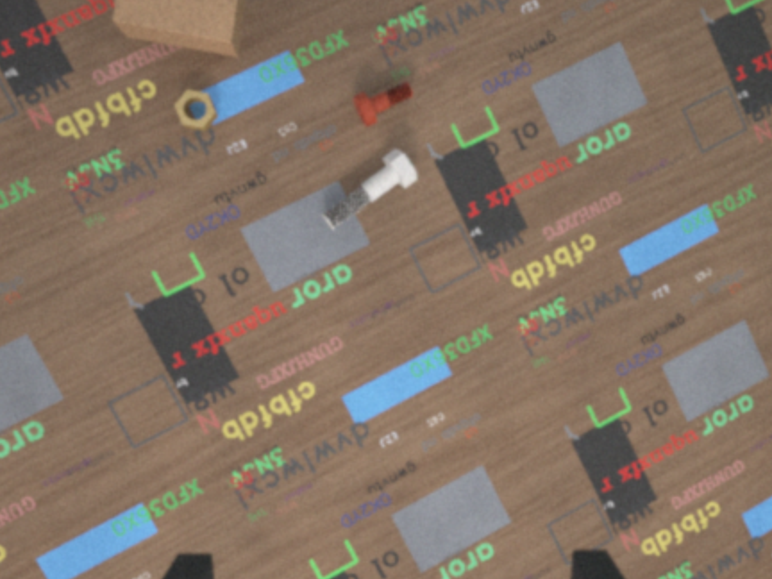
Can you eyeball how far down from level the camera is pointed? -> Roughly 83 degrees.
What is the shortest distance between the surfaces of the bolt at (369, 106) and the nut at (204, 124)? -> Roughly 78mm.
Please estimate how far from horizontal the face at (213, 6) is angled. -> Roughly 0 degrees.
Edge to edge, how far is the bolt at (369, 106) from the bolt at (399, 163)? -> Roughly 19mm.
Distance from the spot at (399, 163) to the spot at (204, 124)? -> Roughly 111mm.
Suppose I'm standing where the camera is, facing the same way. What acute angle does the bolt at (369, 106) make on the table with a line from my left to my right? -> Roughly 26 degrees.
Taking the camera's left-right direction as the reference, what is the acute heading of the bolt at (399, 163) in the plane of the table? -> Roughly 37 degrees.
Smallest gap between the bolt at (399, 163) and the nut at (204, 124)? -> Roughly 81mm.
